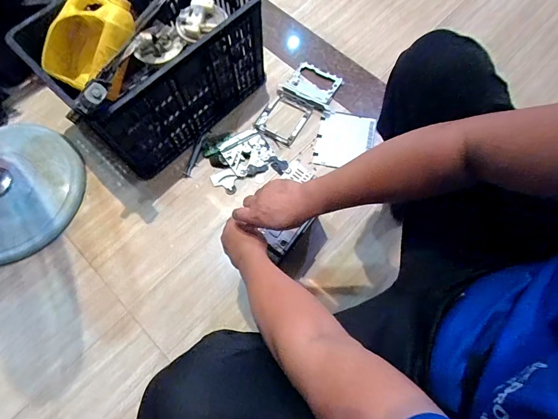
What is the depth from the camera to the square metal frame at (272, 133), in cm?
100.2
